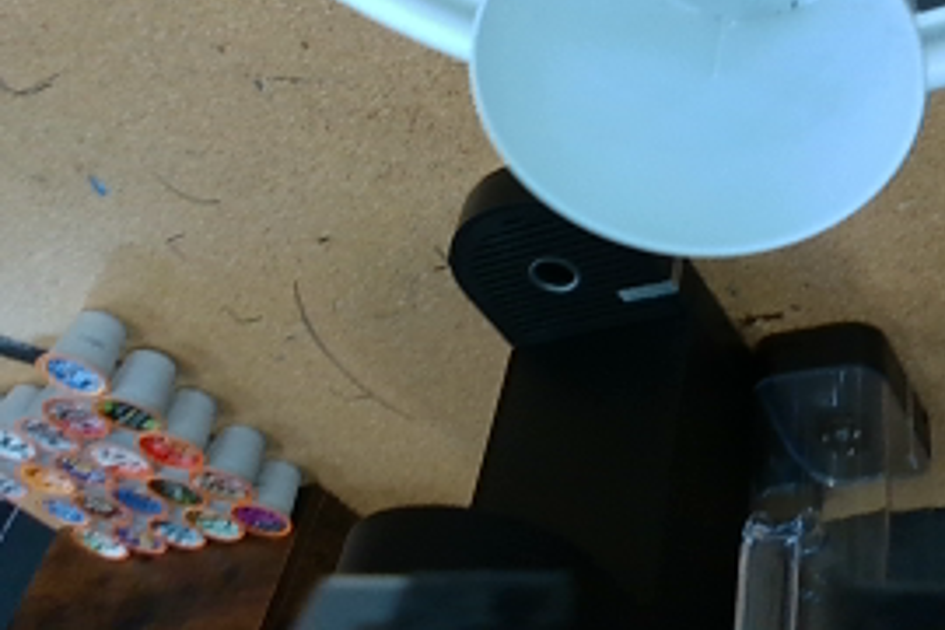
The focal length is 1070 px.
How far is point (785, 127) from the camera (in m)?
0.21
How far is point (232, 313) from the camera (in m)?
0.72
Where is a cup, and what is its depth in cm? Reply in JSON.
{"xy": [698, 61], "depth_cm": 23.0}
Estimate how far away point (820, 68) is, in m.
0.22
